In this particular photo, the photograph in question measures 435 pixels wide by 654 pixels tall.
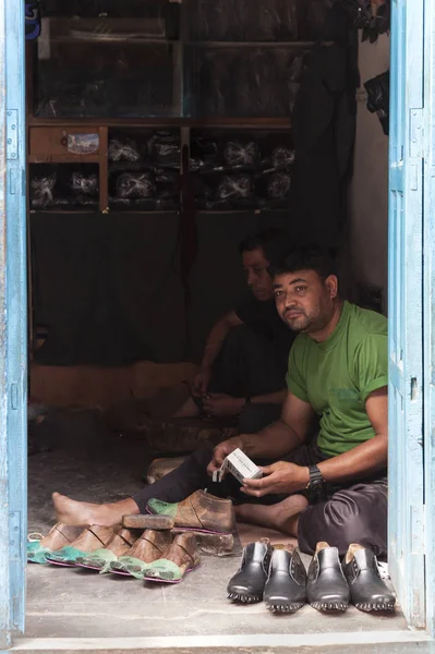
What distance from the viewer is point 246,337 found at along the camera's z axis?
261 inches

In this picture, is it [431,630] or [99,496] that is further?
[99,496]

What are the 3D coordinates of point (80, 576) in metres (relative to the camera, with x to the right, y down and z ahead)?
(-0.51, 0.93, 4.29)

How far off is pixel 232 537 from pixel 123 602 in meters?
0.74

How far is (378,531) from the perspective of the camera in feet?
14.4

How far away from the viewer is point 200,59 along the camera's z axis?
25.1 ft

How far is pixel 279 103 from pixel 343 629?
15.4 feet

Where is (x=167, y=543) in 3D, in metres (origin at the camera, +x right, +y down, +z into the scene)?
(-0.20, 0.84, 4.48)

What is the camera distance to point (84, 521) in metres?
4.71

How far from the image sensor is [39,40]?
24.8ft

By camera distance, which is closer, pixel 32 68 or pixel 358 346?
pixel 358 346

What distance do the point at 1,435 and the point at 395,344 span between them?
4.35ft

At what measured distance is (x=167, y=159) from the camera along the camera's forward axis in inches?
307

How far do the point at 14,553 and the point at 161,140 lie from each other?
4623 millimetres

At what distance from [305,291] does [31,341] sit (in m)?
3.39

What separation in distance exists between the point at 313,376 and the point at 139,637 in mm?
1622

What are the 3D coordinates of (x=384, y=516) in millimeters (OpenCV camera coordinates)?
(640, 725, 4422)

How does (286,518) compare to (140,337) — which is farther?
(140,337)

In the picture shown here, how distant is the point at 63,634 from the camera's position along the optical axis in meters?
3.65

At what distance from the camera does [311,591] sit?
12.8 feet

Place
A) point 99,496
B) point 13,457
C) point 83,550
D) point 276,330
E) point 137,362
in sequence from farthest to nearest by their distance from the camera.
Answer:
point 137,362 → point 276,330 → point 99,496 → point 83,550 → point 13,457

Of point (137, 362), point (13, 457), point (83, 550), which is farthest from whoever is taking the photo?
point (137, 362)

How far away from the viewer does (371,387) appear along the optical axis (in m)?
4.56
